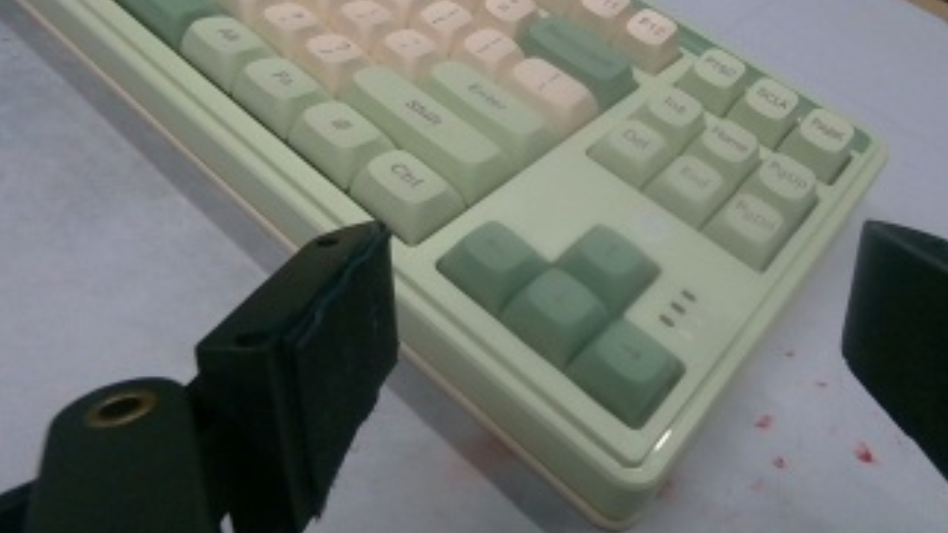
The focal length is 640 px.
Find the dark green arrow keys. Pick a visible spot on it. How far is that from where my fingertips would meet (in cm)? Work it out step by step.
Where the fingertips would meet: pixel (619, 290), depth ≈ 11.2 cm
Dark green arrow keys: pixel (566, 295), depth ≈ 13.8 cm
Ahead = object depth - fingertip depth = 13.8 - 11.2 = 2.6 cm
Right of the fingertips ≈ -0.9 cm
Down from the fingertips ≈ 0.3 cm
Straight-line distance = √(ahead² + right² + down²) = √(2.6² + (-0.9)² + 0.3²) = 2.8 cm
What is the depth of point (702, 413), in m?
0.14
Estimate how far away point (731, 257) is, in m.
0.16
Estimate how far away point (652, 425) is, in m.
0.13
